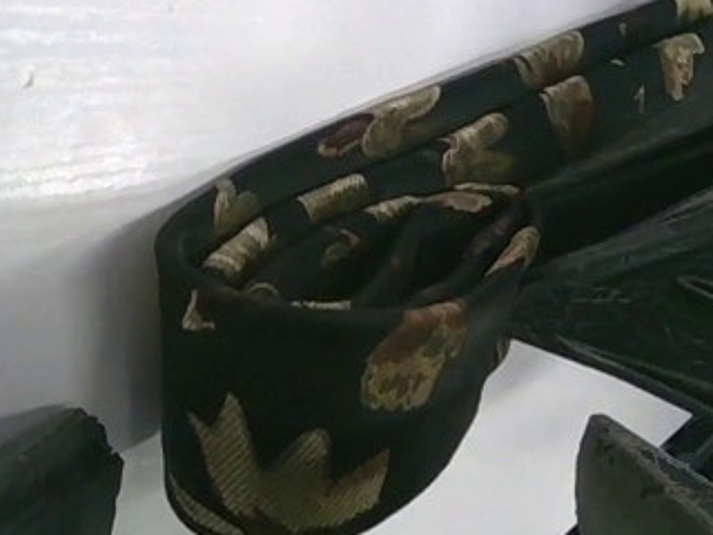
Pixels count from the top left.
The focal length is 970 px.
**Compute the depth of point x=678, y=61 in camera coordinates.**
28.6 cm

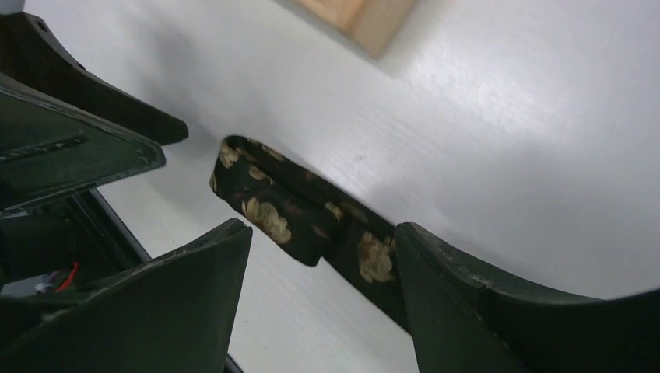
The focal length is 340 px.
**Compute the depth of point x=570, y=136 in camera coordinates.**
15.5 cm

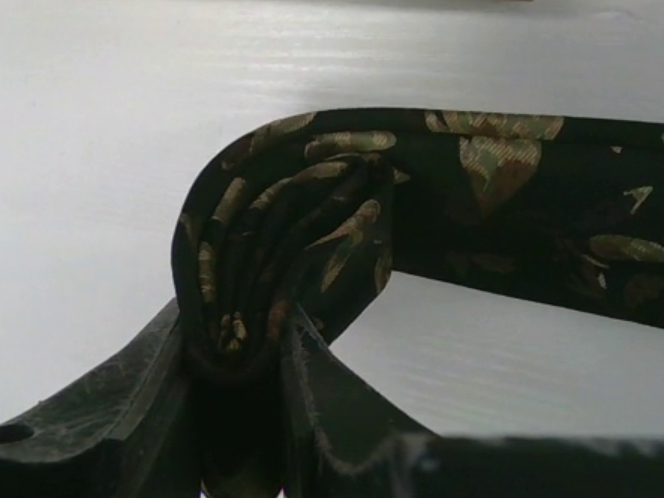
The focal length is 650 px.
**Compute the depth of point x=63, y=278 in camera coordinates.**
24.6 cm

